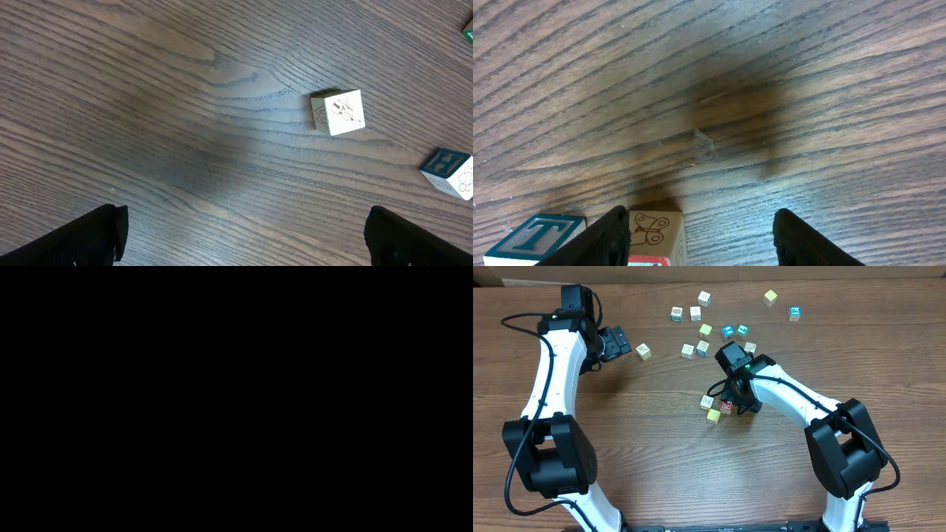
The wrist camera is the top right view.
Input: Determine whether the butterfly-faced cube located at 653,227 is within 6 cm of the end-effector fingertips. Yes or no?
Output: Yes.
